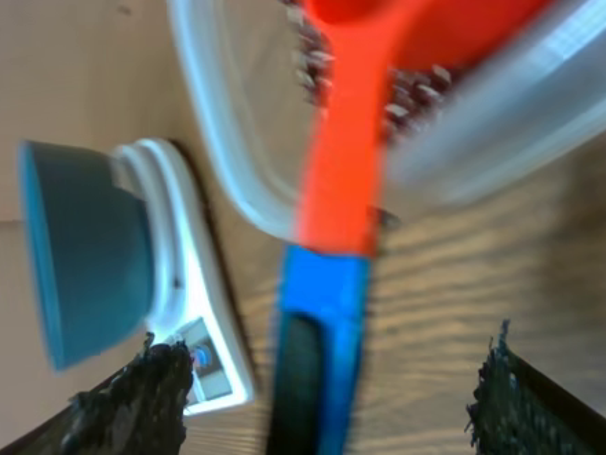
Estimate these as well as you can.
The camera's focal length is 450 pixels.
If the robot picked up the white scale at 192,316, it would carry it to the blue bowl at 87,228 by moving it to the left in the frame.
the on-screen vertical direction for getting the blue bowl at 87,228 to the white scale at 192,316 is down
